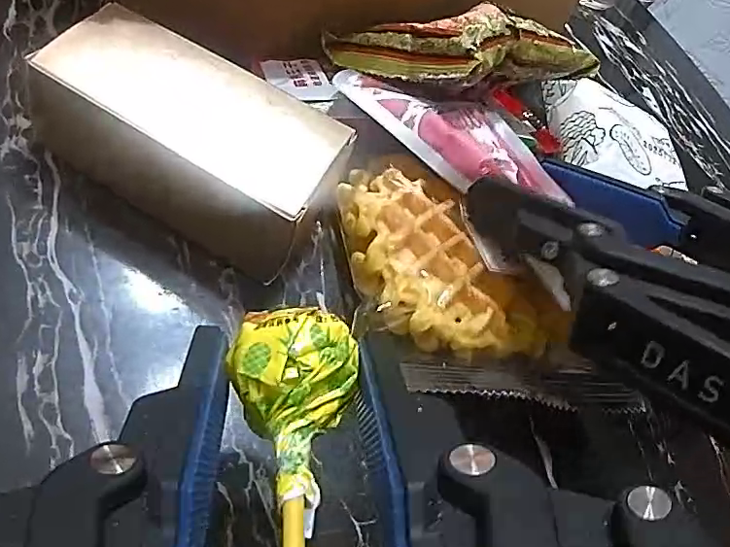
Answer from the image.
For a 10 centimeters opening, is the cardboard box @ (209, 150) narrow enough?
yes

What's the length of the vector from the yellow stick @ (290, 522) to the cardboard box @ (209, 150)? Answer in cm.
10.5 centimeters

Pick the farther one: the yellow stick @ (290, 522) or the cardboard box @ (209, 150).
the cardboard box

